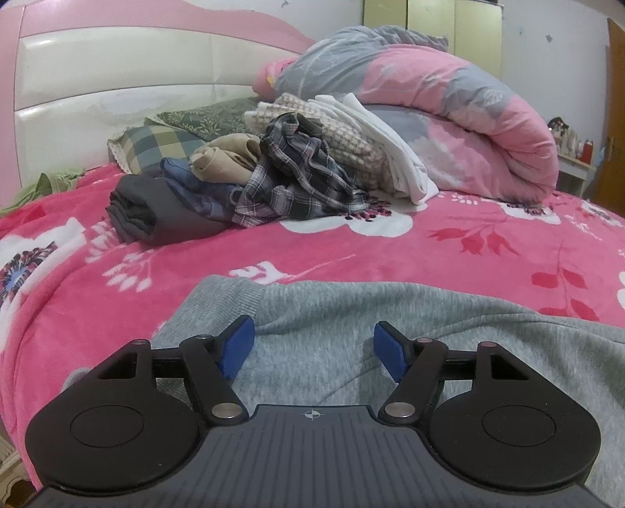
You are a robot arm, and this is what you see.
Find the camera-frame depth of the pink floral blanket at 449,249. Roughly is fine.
34 cm.

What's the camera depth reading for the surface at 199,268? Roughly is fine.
25 cm.

